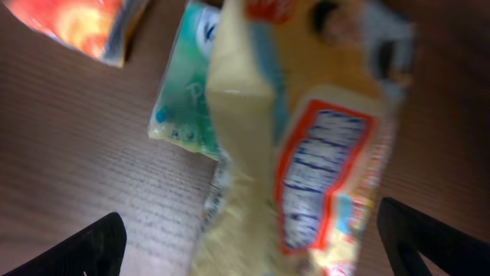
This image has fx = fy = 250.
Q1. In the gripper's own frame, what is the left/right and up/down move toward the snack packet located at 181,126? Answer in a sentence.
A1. Before approaching the snack packet located at 181,126, the arm must first move 31 millimeters left and 24 millimeters up.

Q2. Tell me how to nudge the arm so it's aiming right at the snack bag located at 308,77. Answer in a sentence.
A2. The lateral and vertical move bringing the gripper in line with the snack bag located at 308,77 is 31 millimeters right and 48 millimeters up.

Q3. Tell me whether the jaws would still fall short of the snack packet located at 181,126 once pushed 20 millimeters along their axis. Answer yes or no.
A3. yes

